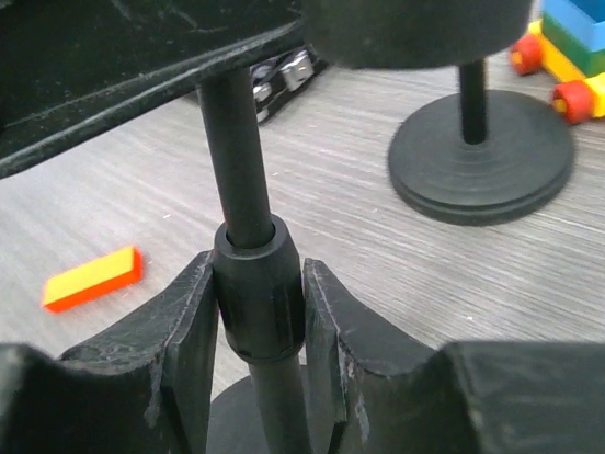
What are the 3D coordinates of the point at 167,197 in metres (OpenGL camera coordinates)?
(-0.115, 0.025, -0.395)

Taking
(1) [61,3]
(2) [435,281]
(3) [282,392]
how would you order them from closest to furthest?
(1) [61,3]
(3) [282,392]
(2) [435,281]

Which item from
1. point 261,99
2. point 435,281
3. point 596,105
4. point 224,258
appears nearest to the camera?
point 224,258

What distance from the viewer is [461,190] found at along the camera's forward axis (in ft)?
0.946

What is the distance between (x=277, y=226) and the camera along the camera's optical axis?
126 mm

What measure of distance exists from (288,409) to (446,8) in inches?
5.23

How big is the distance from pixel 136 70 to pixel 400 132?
0.278 metres

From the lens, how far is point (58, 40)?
2.94 inches

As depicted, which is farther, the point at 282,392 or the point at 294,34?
the point at 282,392

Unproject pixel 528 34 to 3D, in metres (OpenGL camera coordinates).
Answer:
(0.164, 0.140, -0.350)

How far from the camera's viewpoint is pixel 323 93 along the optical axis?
42.2cm

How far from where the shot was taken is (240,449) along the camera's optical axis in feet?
0.762

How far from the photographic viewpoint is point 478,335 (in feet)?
0.814

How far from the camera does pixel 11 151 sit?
76 mm

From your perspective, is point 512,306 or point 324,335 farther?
point 512,306

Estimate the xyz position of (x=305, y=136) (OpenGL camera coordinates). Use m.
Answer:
(0.002, 0.075, -0.391)

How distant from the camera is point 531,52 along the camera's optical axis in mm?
345

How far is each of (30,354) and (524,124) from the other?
0.322 metres

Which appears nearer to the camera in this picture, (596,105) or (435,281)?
(435,281)

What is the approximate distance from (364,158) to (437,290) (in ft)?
0.405

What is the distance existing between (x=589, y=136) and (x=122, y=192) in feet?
1.188

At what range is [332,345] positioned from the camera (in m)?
0.082

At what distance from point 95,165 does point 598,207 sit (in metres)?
0.422
